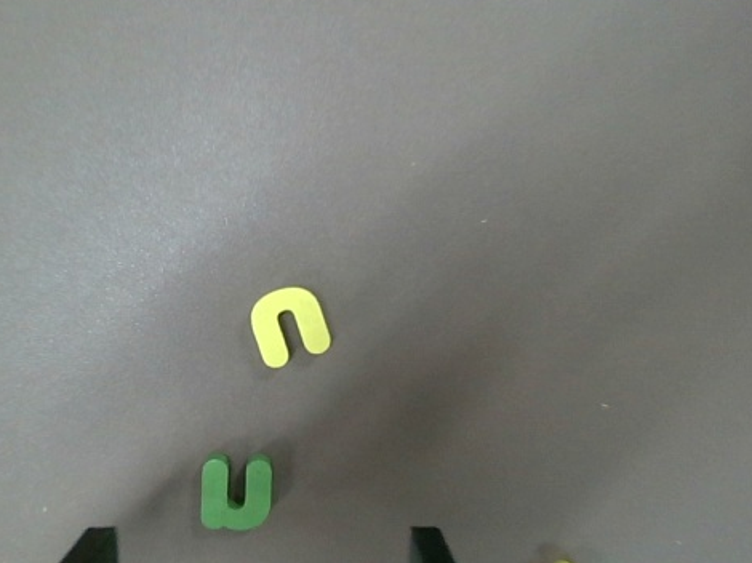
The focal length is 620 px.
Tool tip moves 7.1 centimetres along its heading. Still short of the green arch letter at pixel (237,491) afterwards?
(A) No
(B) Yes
A
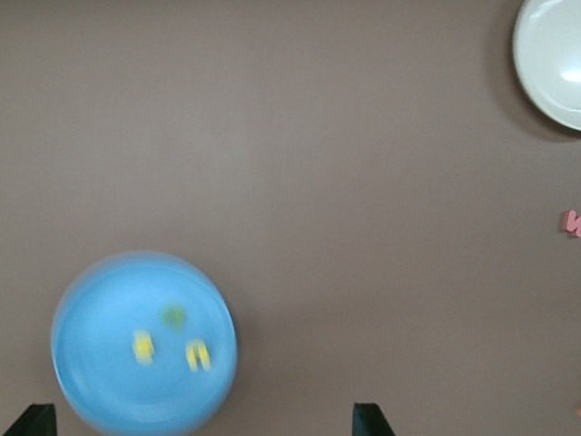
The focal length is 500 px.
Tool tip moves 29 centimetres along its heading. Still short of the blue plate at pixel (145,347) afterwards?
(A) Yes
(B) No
A
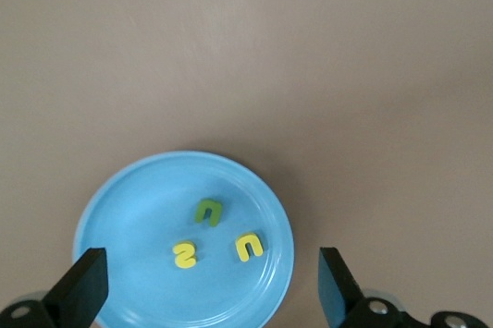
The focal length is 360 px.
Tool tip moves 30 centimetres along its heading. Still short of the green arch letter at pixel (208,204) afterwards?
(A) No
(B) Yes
A
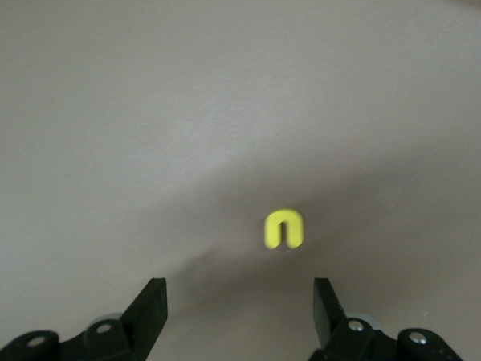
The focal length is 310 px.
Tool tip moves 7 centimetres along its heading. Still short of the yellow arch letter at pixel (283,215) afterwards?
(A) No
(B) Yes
A
